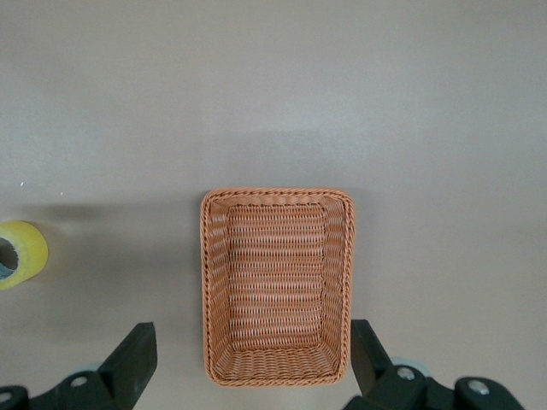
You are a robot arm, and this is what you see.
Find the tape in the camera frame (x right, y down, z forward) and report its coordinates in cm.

(-40.6, 6.6, 52.8)

